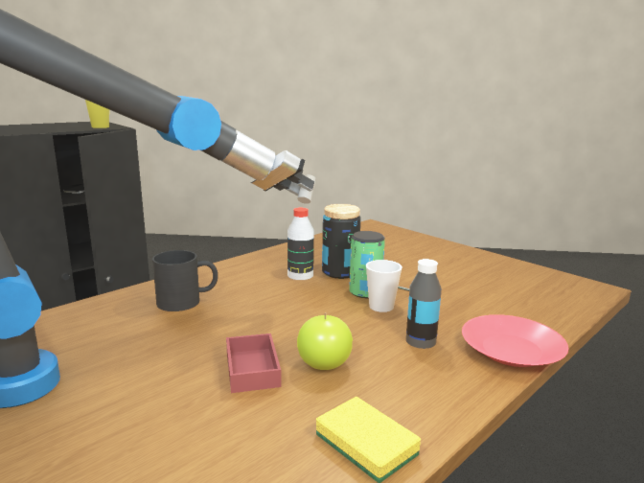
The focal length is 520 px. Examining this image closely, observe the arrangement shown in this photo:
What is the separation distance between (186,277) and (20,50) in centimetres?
45.2

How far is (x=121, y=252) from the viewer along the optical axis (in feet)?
6.62

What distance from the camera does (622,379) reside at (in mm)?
2277

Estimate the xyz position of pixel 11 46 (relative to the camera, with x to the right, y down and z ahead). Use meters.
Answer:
(-0.357, -0.225, 0.617)

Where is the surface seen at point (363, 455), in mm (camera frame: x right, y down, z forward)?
(47, 239, 581)

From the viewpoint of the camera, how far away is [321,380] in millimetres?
758

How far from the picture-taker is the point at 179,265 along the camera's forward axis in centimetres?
94.1

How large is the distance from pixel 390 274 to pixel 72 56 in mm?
593

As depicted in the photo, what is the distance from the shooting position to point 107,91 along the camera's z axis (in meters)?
0.70

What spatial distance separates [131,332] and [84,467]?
0.32 metres

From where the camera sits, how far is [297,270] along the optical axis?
110.9 cm

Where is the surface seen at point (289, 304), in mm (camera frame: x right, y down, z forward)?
(-61, 120, 1001)

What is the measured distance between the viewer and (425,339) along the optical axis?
2.766ft

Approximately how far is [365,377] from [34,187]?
155.2cm

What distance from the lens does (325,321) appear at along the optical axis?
0.77 meters

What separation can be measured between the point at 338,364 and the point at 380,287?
0.23 metres

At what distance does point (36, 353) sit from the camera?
723 millimetres
